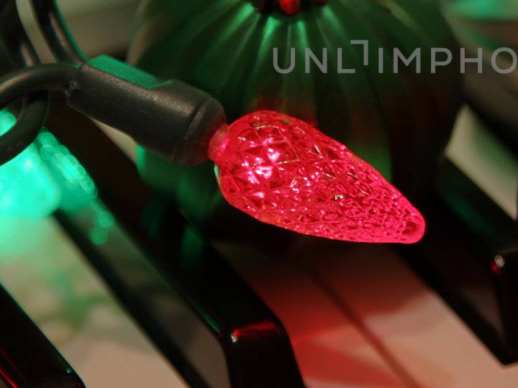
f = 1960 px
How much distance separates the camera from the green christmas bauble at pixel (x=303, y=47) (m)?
About 0.226 meters.
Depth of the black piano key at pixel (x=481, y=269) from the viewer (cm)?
Its depth is about 24.2 centimeters.
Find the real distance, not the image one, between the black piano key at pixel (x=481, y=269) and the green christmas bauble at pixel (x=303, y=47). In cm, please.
The distance is about 3.8 centimeters.
